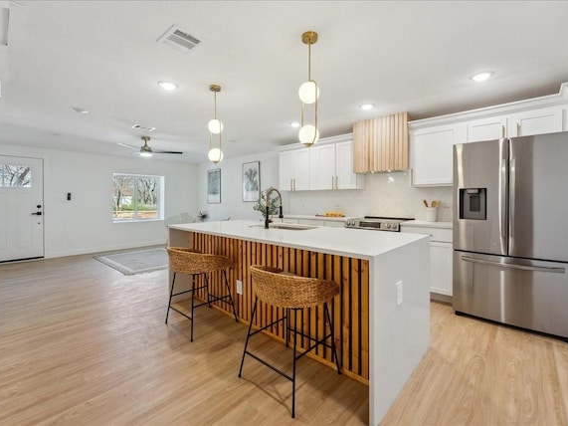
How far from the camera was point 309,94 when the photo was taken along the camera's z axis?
221 cm

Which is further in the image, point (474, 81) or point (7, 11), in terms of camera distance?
point (474, 81)

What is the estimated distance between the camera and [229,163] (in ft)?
25.8

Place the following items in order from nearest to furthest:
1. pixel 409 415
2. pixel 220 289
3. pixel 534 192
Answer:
pixel 409 415, pixel 534 192, pixel 220 289

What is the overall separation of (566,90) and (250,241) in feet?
10.6

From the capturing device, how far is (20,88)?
10.3 ft

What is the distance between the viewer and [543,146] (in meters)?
2.68

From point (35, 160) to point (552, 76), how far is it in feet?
27.2

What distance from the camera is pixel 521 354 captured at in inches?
95.6

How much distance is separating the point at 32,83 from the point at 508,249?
16.0 ft

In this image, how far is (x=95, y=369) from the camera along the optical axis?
234cm

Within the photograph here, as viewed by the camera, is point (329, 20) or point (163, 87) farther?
point (163, 87)

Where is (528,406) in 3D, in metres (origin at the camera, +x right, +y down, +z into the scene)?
(1.54, 1.22, 1.88)

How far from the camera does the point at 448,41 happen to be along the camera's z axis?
2274mm

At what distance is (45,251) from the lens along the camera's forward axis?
6384 mm

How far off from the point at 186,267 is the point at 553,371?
9.95 feet

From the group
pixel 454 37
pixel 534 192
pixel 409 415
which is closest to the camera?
pixel 409 415

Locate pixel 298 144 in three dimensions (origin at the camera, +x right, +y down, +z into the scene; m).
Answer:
(0.27, -1.22, 5.44)

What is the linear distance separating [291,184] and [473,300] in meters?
3.40

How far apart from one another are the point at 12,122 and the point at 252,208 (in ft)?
14.1

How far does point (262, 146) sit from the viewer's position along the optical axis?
6263mm

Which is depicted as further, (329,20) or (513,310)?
(513,310)

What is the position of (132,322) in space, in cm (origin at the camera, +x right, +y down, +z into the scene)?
(-153, 112, 313)
